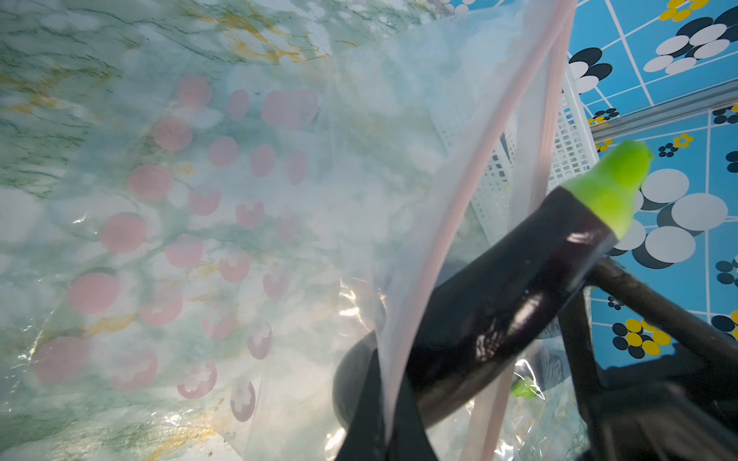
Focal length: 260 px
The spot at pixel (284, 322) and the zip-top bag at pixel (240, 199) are 12.1 cm apart.
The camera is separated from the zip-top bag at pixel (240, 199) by 24.5 cm.
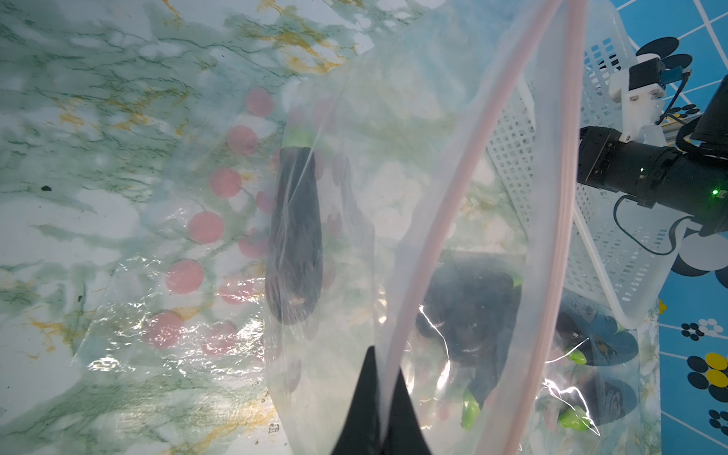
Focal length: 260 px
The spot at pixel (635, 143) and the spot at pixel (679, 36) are 32.5 cm apart.
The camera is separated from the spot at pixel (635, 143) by 29.0 cm.
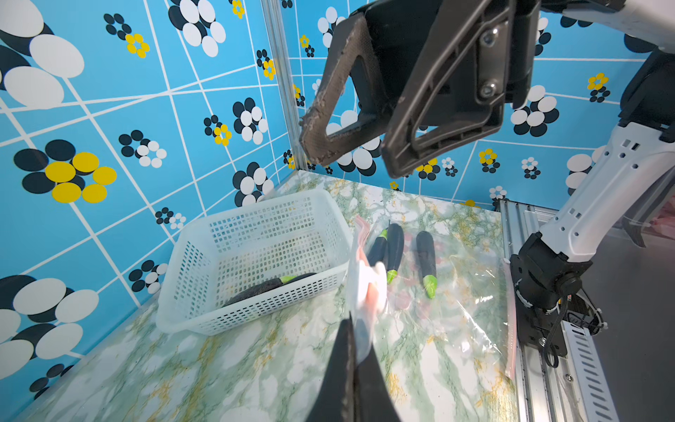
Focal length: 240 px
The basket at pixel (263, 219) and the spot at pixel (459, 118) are 58.1 cm apart.
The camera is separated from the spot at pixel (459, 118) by 11.5 cm.
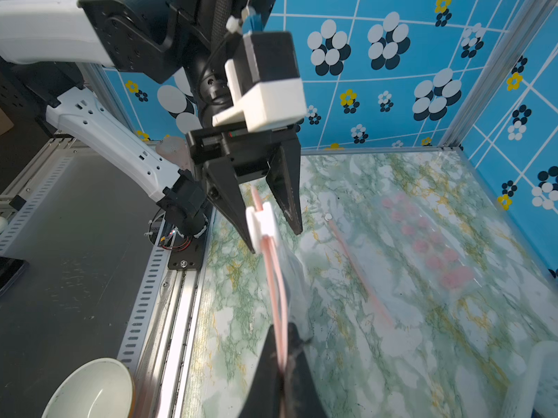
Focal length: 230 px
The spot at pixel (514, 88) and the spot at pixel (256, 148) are 72.5 cm apart.
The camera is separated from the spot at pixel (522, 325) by 44.9 cm.
